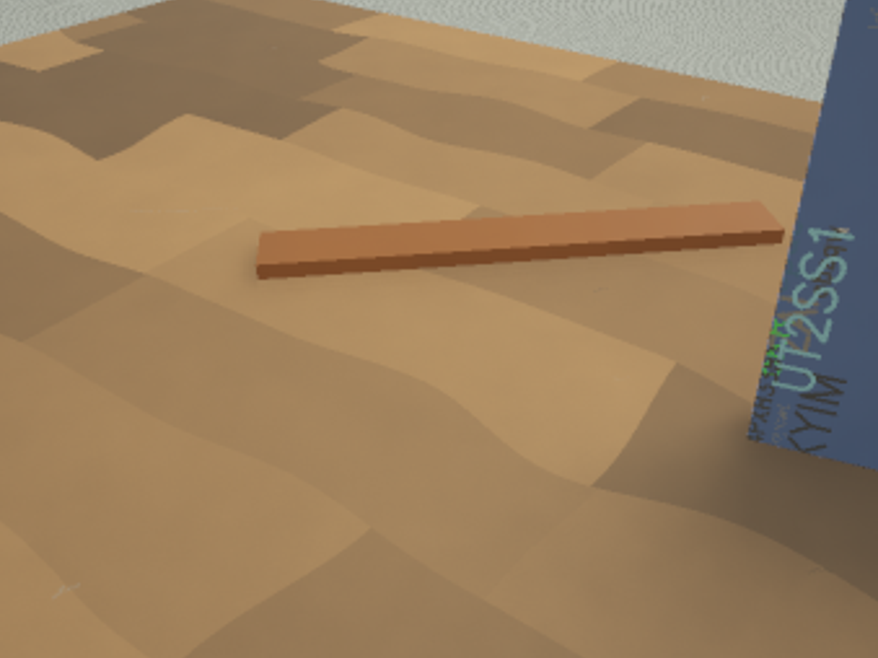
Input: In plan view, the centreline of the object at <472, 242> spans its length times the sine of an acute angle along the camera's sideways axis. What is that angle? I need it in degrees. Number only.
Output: 85
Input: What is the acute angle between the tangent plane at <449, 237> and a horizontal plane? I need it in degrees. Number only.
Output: 0
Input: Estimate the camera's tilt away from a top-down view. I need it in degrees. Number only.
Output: 55
